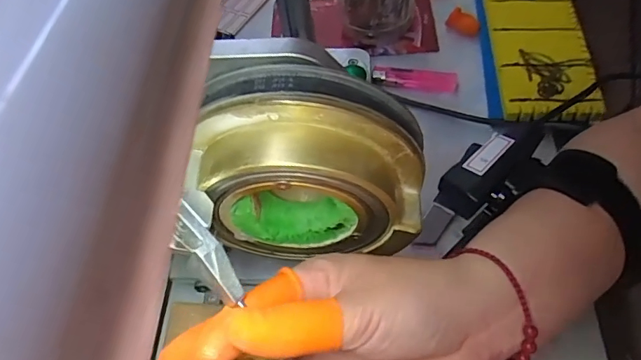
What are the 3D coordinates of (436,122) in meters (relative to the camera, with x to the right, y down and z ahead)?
(0.103, -0.051, 0.427)

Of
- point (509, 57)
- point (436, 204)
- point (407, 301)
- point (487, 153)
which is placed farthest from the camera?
point (509, 57)

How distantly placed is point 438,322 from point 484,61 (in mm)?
327

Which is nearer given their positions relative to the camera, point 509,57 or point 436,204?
point 436,204

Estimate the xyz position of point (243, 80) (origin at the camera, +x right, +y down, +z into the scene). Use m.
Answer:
(-0.032, -0.042, 0.200)

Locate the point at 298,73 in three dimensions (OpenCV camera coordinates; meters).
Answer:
(-0.009, -0.044, 0.197)

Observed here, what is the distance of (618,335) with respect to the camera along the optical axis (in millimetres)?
317

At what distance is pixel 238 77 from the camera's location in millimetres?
201

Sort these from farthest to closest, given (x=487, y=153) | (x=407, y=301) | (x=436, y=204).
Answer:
(x=436, y=204) > (x=487, y=153) > (x=407, y=301)

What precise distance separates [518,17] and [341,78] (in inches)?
12.65

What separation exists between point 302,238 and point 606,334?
0.223 m

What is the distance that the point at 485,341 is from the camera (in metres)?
0.206

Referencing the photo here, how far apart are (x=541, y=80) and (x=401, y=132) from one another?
26.6 cm

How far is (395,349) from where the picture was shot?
0.193 m

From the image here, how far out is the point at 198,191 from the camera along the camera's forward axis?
20.5 cm

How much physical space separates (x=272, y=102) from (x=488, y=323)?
0.427 ft

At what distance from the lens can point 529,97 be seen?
0.402 meters

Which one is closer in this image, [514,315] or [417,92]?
[514,315]

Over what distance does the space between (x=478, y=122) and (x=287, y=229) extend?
0.788 ft

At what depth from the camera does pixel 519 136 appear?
0.306 m

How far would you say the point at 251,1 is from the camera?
0.538m

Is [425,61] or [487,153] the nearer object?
[487,153]

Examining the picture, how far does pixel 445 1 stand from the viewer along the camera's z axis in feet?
1.652
